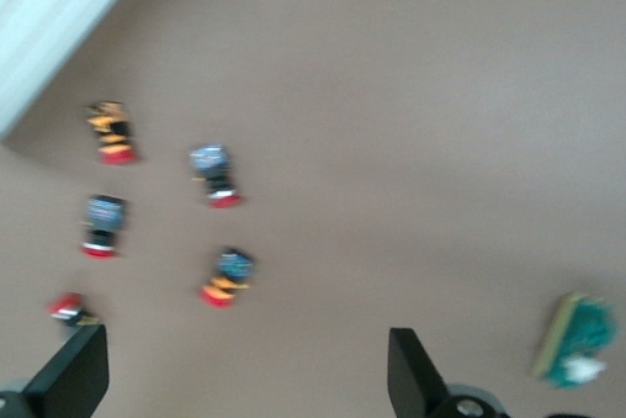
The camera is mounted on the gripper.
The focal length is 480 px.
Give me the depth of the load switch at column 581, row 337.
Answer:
around 0.614 m
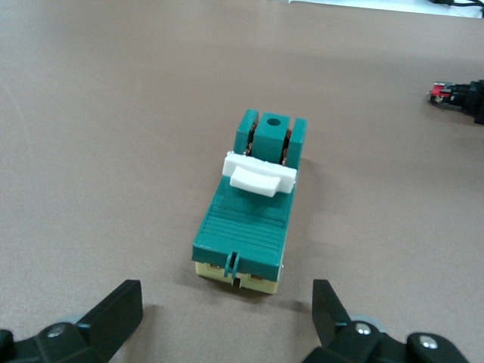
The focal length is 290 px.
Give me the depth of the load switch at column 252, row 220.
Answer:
around 0.151 m
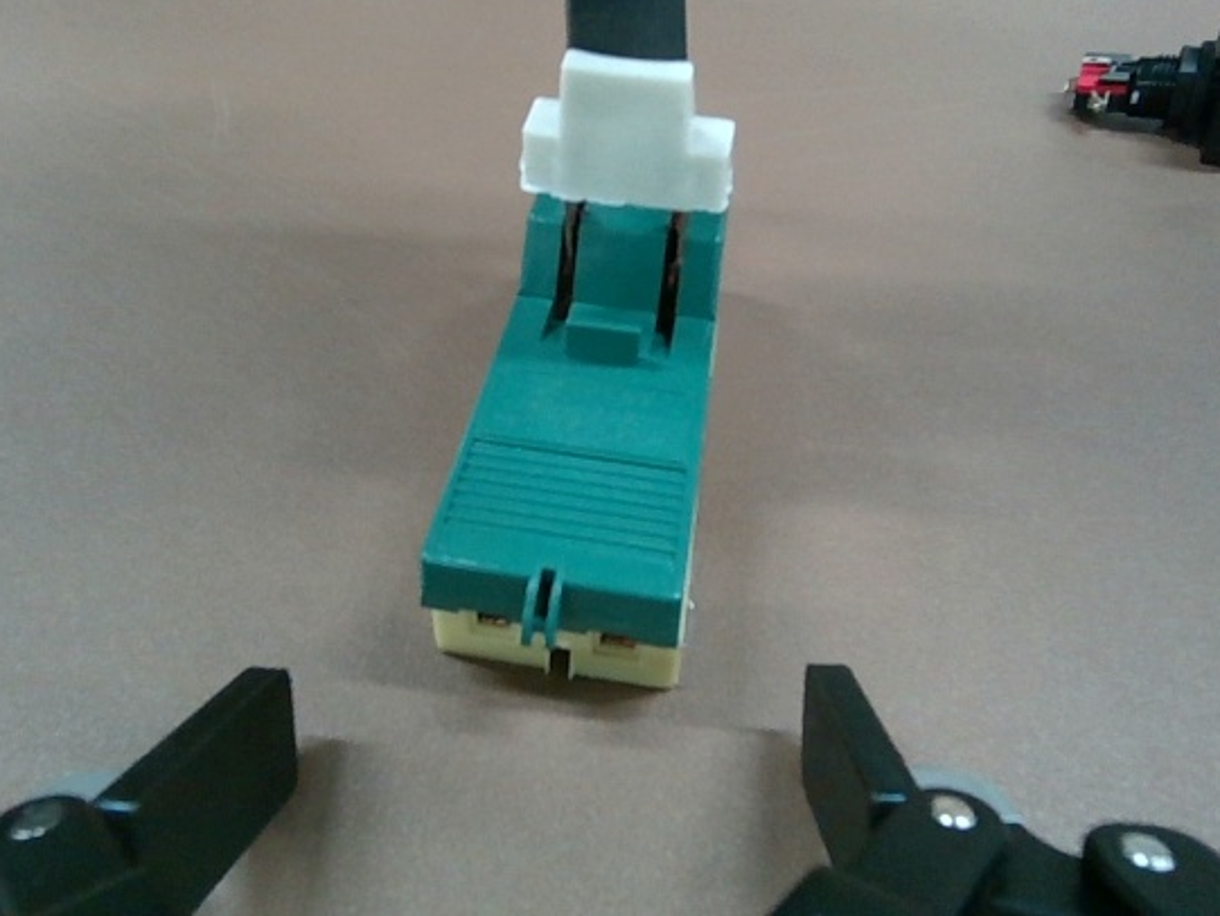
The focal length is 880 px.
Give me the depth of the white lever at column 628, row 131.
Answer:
around 0.168 m
